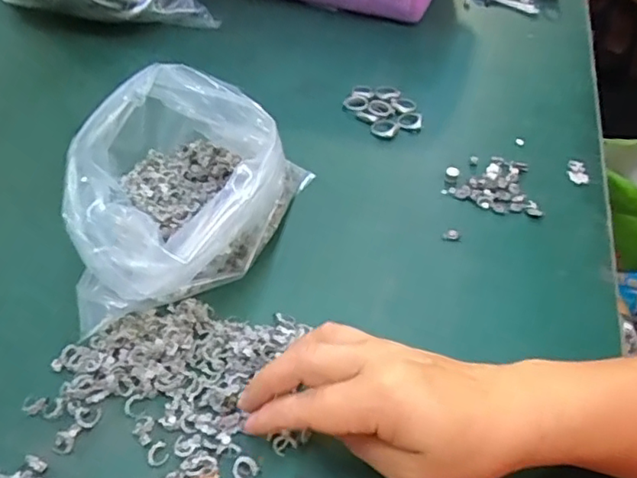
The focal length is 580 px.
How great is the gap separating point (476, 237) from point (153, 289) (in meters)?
0.237

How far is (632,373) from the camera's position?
0.962 feet

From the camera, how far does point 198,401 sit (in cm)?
33.8

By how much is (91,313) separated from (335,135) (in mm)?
263

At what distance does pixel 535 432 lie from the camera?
0.266 metres

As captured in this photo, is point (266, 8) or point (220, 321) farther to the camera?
point (266, 8)

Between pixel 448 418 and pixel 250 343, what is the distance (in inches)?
5.41

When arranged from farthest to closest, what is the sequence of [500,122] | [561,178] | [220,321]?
1. [500,122]
2. [561,178]
3. [220,321]

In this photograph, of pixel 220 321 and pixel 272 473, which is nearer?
pixel 272 473

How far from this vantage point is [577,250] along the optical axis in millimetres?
419

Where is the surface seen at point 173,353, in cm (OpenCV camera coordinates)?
(-8.8, 7.0, 35.2)

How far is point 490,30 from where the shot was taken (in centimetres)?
63.7

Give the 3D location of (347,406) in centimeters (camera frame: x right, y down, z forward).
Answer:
(1.4, 7.8, 26.9)

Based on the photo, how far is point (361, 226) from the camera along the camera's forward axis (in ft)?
1.490

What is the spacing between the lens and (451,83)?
0.576 meters

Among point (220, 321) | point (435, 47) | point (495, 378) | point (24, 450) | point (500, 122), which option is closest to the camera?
point (495, 378)

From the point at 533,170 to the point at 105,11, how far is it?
434mm

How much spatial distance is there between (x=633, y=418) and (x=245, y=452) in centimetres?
19.6

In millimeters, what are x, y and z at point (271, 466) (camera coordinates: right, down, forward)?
(-25, 123, 315)

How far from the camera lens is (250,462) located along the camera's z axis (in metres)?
0.314

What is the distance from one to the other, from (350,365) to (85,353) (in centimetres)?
17.1

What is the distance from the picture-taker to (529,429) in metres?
0.266

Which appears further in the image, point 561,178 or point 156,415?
point 561,178
